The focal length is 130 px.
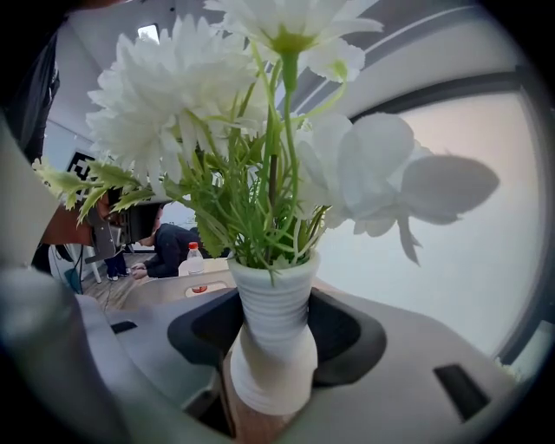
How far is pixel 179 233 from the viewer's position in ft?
2.819

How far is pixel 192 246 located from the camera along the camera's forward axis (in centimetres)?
42.3

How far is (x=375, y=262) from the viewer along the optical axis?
677mm

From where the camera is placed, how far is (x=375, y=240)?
26.95 inches

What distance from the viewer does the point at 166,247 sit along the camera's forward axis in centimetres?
78.1

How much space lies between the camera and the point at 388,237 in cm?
61.4
